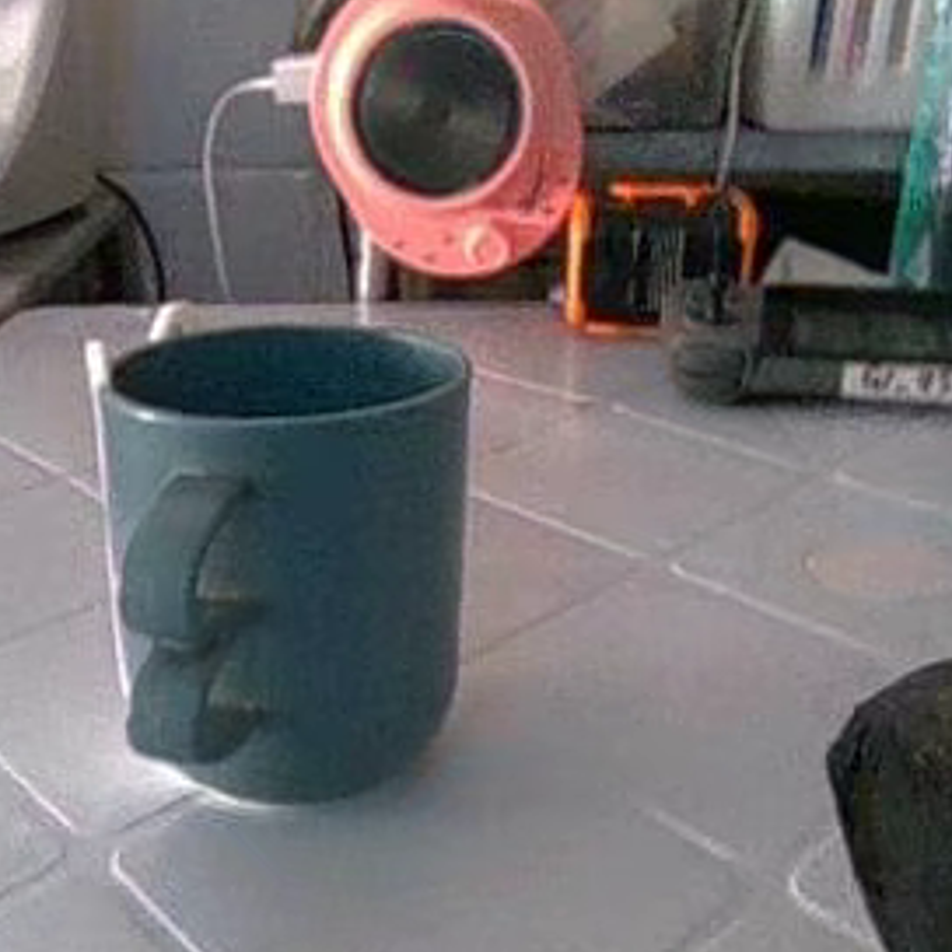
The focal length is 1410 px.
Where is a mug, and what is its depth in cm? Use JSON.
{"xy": [278, 561], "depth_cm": 26.4}
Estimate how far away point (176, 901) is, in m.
0.277
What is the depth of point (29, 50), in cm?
82.8
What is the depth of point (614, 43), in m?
0.705
